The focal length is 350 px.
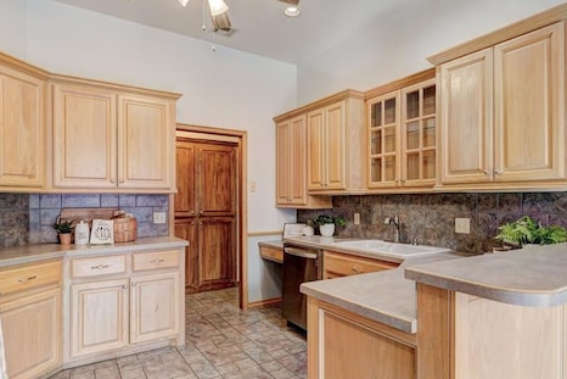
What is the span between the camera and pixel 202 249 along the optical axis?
519cm

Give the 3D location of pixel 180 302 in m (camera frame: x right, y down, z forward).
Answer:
(-0.91, 1.02, 3.21)

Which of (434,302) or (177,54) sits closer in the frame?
(434,302)

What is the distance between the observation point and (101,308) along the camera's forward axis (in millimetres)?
2898

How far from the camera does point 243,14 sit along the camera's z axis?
3.46 meters

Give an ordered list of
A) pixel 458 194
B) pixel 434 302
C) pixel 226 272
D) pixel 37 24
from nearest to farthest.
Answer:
1. pixel 434 302
2. pixel 458 194
3. pixel 37 24
4. pixel 226 272

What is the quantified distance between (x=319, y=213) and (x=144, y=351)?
2289 mm

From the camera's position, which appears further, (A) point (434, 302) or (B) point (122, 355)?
(B) point (122, 355)

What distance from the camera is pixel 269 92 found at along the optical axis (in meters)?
4.52

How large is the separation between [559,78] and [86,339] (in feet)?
11.9

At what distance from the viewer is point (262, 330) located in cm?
352

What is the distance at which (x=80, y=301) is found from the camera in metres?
2.82

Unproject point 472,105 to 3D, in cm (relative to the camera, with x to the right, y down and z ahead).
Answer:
(122, -54, 220)

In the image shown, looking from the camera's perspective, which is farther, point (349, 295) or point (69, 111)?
point (69, 111)

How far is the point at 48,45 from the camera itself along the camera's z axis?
3.35m

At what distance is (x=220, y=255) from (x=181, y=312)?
2.15 meters

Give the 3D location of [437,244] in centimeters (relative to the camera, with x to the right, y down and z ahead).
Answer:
(128, 46, 284)

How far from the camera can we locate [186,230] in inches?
201

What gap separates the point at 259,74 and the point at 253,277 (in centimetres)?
248

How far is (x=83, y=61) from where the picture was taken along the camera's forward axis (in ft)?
11.5

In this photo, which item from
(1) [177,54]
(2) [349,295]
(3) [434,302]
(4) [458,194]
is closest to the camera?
(3) [434,302]

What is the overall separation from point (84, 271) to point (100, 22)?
235 centimetres

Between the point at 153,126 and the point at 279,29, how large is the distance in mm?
1628
